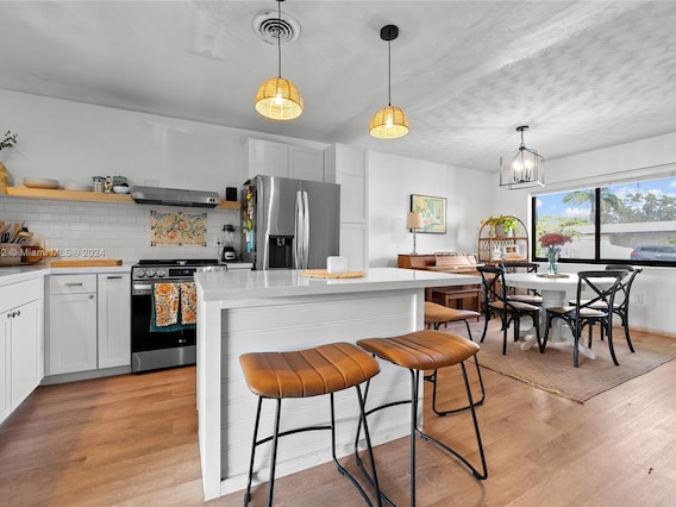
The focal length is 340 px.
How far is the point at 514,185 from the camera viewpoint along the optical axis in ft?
12.7

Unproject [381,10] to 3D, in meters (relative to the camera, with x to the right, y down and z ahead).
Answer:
(0.25, -1.43, 1.99)

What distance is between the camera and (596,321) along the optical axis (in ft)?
10.5

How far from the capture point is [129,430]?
1898 mm

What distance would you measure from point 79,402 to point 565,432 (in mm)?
3028

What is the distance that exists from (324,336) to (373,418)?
1.82 ft

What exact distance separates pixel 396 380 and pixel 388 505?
0.58 metres

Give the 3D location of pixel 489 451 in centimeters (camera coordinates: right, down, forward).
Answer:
(77, 101, 173)

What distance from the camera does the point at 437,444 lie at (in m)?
1.77

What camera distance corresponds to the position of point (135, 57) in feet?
8.08

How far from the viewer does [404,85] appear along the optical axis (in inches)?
115

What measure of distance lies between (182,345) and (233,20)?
2.47 metres

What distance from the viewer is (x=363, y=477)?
5.01ft

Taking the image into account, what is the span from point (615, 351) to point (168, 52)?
4765mm

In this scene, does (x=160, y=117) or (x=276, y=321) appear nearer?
(x=276, y=321)

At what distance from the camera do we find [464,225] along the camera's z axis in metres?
5.92

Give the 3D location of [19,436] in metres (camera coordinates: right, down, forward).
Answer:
(-1.74, 1.00, 1.82)

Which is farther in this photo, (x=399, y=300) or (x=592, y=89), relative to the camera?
(x=592, y=89)

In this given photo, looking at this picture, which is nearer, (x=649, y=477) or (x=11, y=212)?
(x=649, y=477)

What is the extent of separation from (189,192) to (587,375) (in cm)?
381

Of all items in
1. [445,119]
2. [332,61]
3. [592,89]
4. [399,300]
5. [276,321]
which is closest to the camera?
[276,321]

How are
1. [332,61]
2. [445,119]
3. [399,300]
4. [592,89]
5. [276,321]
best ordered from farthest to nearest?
1. [445,119]
2. [592,89]
3. [332,61]
4. [399,300]
5. [276,321]

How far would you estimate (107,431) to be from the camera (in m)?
1.88
